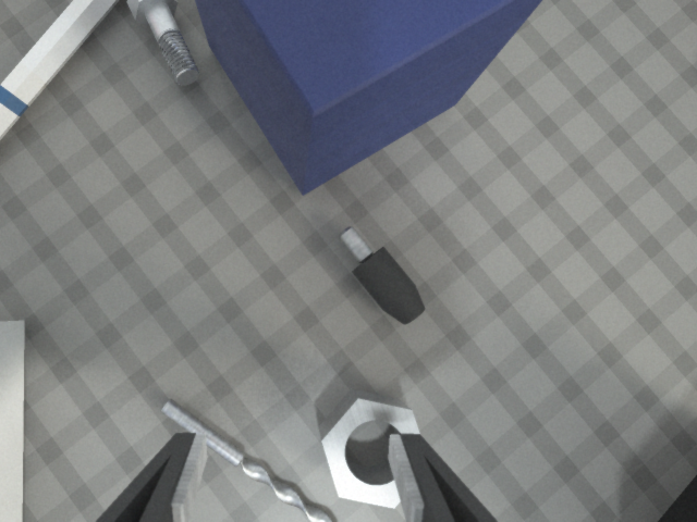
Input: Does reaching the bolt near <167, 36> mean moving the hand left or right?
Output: left
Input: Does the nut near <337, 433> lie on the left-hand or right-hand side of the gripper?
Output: right
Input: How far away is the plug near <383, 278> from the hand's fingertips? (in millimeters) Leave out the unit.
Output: 49
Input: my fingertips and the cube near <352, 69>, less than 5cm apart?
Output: No.
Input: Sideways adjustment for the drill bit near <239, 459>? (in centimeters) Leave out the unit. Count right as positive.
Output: -1.7
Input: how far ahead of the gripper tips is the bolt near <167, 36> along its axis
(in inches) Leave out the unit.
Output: 2.1
